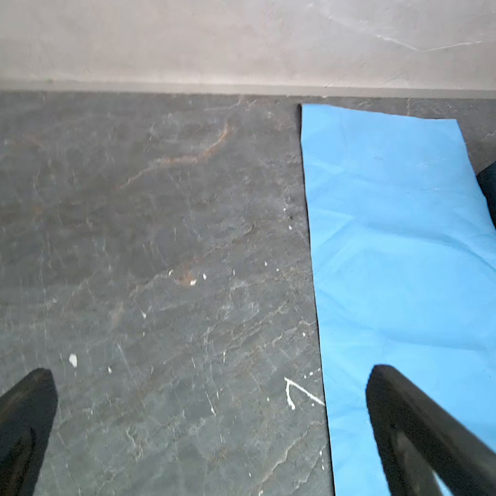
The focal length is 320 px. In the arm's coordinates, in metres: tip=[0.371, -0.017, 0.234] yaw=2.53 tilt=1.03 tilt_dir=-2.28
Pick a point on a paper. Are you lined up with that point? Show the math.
Paper: pixel (422, 307)
Where the gripper would land, going straight down: (169, 409)
Gap right in the image ≈ 0.285 m
Gap up in the image ≈ 0.096 m
Image right, in the arm's axes = (cos(yaw), sin(yaw)) = (cos(2.53), sin(2.53)) = (-0.819, 0.574)
Image up, in the arm's axes = (-sin(yaw), cos(yaw)) = (-0.574, -0.819)
Move = gap right * image right + gap up * image up = 0.285 * (-0.819, 0.574) + 0.096 * (-0.574, -0.819) = (-0.289, 0.085) m
Goal = tip + move = (0.371, -0.017) + (-0.289, 0.085) = (0.082, 0.068) m
Length of the move = sqrt((-0.289)^2 + 0.085^2) = 0.301 m
Lined up (within 0.02 m)? 0.301 >= 0.02, so no
